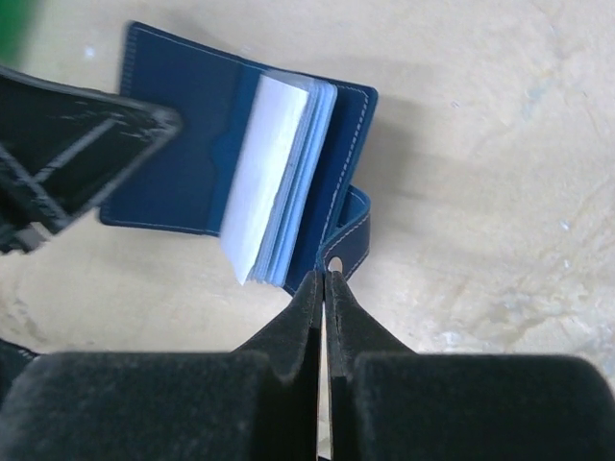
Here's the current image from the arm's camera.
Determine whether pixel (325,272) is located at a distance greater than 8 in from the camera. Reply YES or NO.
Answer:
NO.
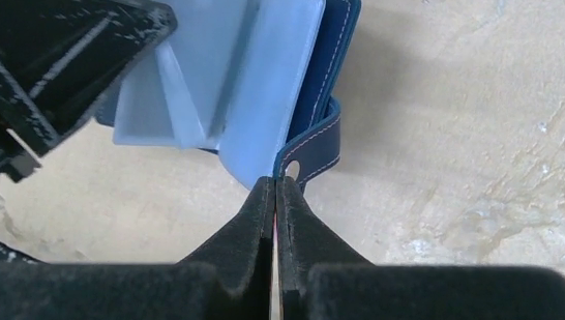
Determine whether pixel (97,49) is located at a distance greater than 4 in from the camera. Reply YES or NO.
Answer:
YES.
